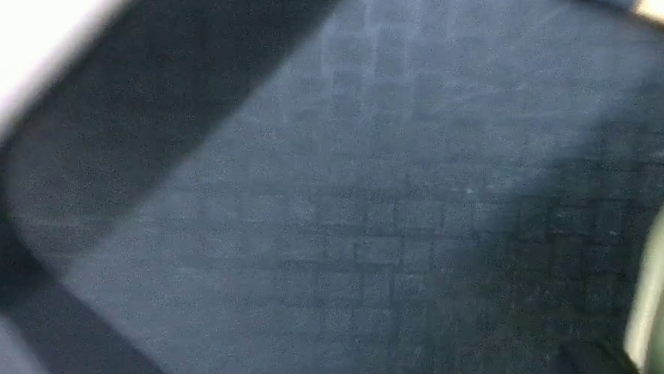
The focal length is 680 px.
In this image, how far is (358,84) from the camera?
18.1 centimetres

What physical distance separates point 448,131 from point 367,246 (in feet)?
0.127

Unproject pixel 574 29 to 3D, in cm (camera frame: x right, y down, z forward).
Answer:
(6.4, -4.1, 17.9)

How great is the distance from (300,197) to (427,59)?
50mm

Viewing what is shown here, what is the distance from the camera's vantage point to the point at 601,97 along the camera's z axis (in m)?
0.182

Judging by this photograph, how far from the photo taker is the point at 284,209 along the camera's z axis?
0.187 m

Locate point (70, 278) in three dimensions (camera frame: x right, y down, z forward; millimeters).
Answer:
(-71, 25, 190)

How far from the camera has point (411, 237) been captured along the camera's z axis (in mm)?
188

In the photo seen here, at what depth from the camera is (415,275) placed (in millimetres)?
190

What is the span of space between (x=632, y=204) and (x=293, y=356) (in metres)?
0.105

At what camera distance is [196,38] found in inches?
7.05

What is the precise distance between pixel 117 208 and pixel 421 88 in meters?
0.088

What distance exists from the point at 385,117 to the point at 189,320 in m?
0.079

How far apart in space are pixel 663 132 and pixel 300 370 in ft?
0.399

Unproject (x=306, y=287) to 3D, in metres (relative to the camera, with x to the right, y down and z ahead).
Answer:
(-0.007, 0.028, 0.190)

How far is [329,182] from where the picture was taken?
0.609 ft

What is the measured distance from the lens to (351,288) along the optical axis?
7.50 inches

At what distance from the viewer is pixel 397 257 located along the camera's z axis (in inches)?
7.44
